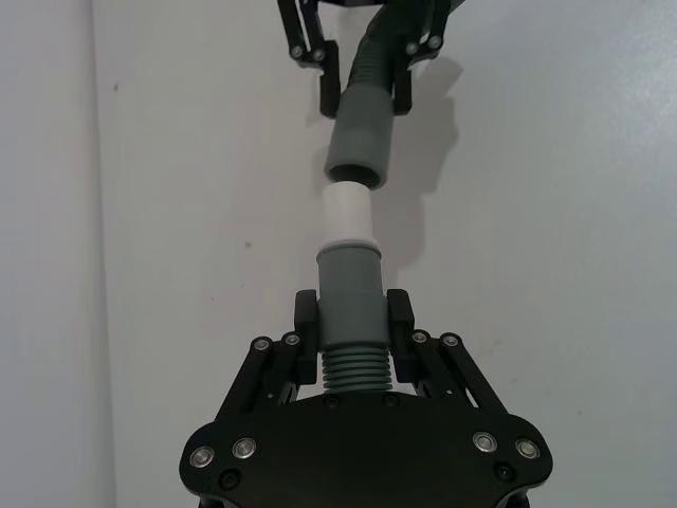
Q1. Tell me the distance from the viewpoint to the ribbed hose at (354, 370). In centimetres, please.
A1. 13.4 cm, roughly.

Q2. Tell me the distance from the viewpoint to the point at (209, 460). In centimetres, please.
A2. 9.1 cm, roughly.

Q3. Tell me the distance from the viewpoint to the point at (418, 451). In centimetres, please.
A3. 9.0 cm, roughly.

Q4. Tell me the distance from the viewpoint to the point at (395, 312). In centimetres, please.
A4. 14.4 cm, roughly.

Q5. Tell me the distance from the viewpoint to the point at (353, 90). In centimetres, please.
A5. 17.1 cm, roughly.

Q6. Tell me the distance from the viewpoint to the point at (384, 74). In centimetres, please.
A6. 17.4 cm, roughly.

